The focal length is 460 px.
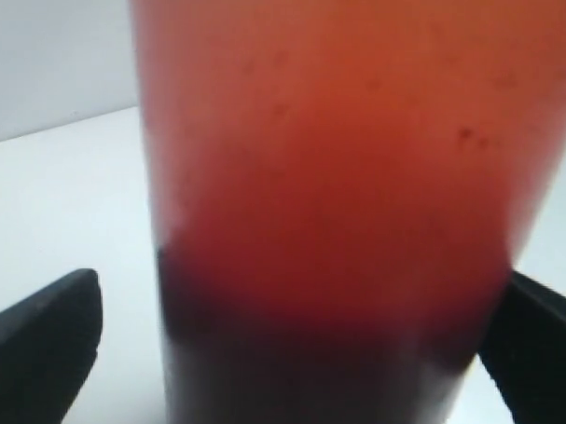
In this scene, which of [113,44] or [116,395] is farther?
[113,44]

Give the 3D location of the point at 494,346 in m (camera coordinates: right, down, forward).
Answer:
(0.042, 0.027, 0.094)

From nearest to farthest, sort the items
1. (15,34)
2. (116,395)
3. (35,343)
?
(35,343), (116,395), (15,34)

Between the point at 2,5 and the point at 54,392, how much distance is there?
21.3 cm

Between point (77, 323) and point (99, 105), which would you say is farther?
point (99, 105)

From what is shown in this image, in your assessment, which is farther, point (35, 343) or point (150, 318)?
point (150, 318)

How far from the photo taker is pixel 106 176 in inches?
9.12

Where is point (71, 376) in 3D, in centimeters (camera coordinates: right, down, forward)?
(-4.0, 3.1, 9.0)

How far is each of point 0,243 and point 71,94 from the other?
4.64 inches

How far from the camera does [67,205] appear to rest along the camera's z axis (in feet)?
0.686

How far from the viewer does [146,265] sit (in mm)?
184

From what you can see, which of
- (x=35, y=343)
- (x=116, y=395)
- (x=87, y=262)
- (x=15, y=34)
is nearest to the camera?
(x=35, y=343)

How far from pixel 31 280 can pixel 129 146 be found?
4.24 inches

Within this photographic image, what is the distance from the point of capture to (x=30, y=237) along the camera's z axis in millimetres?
190

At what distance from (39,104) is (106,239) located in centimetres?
11.4

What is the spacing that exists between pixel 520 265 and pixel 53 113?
0.848 ft

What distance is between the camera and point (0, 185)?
216 mm

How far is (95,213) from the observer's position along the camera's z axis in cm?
20.6

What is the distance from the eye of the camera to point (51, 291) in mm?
86

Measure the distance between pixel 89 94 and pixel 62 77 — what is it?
19mm

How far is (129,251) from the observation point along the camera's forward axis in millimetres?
189

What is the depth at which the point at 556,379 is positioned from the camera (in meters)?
0.081

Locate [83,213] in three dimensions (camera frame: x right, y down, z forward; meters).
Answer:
(-0.089, 0.001, 0.205)
